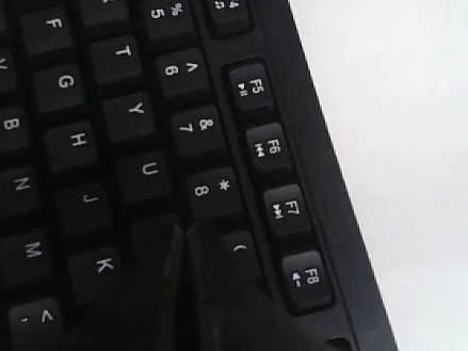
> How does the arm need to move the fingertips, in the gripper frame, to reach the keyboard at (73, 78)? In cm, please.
left: 3.3, then up: 3.6, then forward: 5.7
